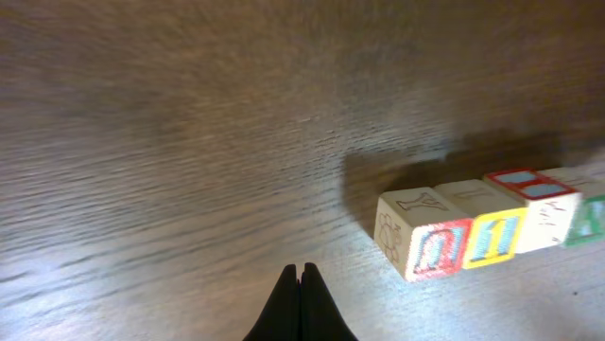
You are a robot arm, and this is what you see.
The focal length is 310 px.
**Question:** The neighbour block at x=423, y=227 would linger in the frame longest under a pan in which direction, right or left?
**Answer:** Right

**Question:** Looking at a transparency of this image from the side where it reads correctly, is the yellow block at x=498, y=225 to the left or right?
**Answer:** Right

